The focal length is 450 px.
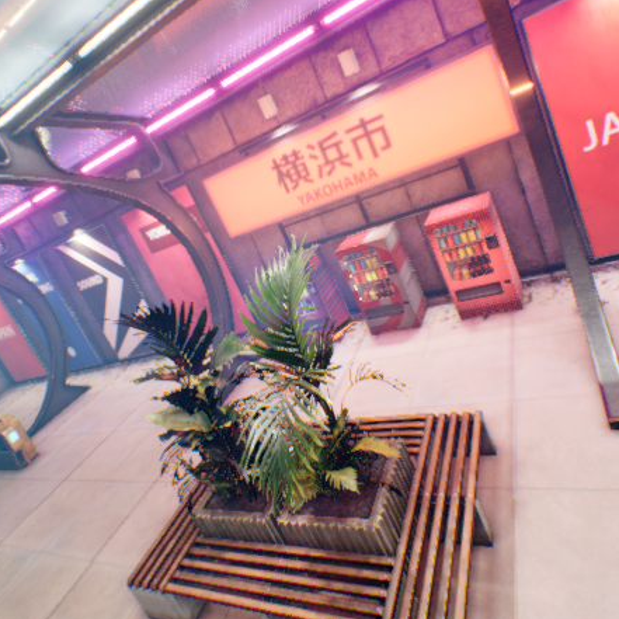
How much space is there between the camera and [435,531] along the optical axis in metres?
4.58

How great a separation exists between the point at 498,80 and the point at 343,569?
740cm

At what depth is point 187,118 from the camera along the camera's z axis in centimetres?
885

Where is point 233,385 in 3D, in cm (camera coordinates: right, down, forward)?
(-175, 166, 1043)

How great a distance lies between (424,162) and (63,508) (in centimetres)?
962

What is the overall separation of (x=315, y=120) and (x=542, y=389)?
6.39m

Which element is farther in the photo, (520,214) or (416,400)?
(520,214)

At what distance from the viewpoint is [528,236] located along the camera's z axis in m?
8.73

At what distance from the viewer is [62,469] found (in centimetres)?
1047

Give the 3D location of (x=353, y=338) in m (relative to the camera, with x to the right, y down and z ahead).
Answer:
(0.94, 0.59, 10.15)

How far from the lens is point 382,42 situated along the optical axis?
7.80 meters

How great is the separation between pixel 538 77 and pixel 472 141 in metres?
1.36

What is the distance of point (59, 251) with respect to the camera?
13969mm

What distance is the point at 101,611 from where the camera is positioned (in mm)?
6304

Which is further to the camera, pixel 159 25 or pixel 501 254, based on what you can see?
pixel 501 254

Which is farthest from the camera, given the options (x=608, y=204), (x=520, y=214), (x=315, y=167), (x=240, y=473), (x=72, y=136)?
(x=72, y=136)

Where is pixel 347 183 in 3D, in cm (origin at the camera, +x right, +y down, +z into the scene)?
(78, -267, 916)

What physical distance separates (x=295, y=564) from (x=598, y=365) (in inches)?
177

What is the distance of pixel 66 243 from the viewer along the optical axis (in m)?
13.6

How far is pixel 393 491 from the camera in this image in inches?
197

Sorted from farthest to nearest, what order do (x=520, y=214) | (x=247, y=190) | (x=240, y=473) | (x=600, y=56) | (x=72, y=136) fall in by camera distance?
(x=72, y=136), (x=247, y=190), (x=520, y=214), (x=600, y=56), (x=240, y=473)

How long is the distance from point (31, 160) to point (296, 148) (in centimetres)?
498

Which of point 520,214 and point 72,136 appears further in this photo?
point 72,136
